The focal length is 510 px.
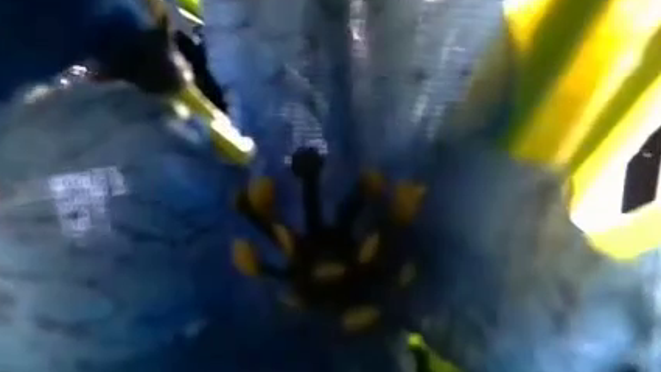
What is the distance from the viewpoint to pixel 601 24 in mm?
66

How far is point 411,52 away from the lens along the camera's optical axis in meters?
0.069

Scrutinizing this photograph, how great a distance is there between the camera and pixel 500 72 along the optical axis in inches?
2.74

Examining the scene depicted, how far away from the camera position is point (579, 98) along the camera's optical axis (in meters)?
0.070

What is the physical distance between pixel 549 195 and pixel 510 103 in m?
0.014

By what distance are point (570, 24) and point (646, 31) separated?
0.033 feet

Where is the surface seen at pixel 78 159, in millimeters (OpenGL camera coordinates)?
(-34, 4, -66)

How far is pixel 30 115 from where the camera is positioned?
2.68 inches

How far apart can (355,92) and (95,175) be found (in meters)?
0.037

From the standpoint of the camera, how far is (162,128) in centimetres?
6.8

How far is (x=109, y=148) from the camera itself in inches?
2.63

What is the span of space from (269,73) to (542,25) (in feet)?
0.123

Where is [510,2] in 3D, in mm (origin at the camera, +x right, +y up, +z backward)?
(25, 25, -68)

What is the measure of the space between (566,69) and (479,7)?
0.048ft

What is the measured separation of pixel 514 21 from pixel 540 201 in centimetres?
2.5

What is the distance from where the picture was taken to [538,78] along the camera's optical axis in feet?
0.227

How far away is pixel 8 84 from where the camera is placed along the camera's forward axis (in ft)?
0.229

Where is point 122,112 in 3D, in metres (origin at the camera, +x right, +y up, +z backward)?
(-0.028, 0.010, -0.068)
